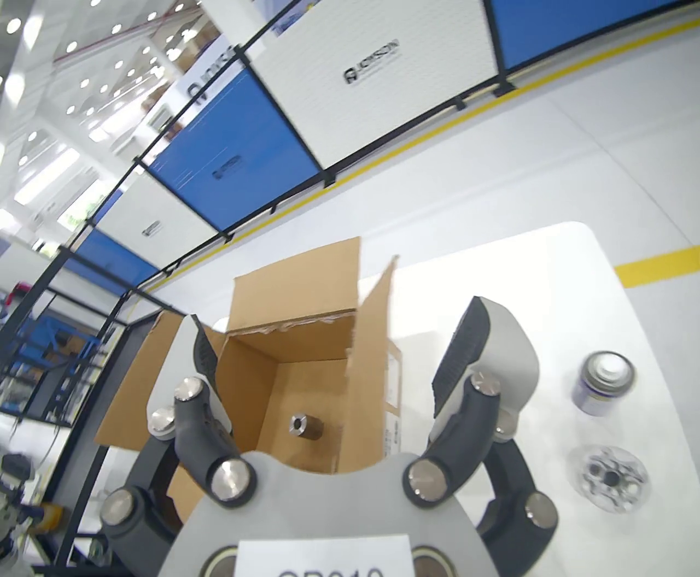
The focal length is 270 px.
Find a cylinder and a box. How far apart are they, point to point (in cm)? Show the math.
Cylinder: pixel (306, 427), depth ≈ 42.4 cm
Box: pixel (295, 306), depth ≈ 43.0 cm
Gap across the image ≈ 19.2 cm
Depth gap = 43.0 - 42.4 = 0.6 cm
Distance = √(gap across the image² + depth gap²) = √(19.2² + 0.6²) = 19.2 cm
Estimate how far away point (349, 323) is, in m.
0.393
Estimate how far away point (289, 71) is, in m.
1.821
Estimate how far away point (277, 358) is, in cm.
58.3
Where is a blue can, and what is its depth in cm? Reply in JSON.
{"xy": [605, 382], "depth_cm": 22.6}
